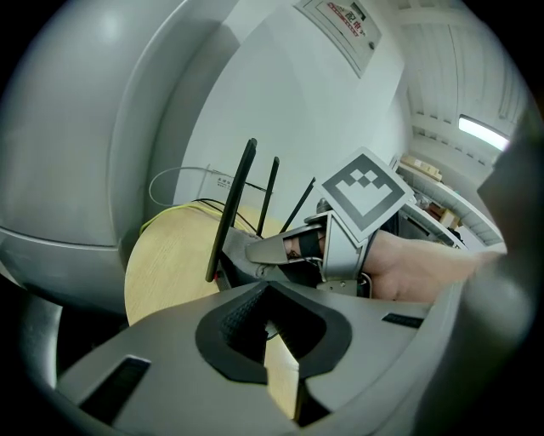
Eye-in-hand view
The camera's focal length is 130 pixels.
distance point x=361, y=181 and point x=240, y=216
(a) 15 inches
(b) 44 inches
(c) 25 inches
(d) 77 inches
a
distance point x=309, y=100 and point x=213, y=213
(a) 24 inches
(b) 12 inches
a
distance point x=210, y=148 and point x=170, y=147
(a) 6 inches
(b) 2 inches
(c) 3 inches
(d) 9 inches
a
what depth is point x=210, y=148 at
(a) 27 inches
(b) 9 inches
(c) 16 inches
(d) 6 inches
c
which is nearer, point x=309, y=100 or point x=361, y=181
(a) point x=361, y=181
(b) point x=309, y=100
a
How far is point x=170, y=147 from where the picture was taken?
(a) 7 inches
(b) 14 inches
b
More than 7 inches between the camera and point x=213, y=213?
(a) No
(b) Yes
b
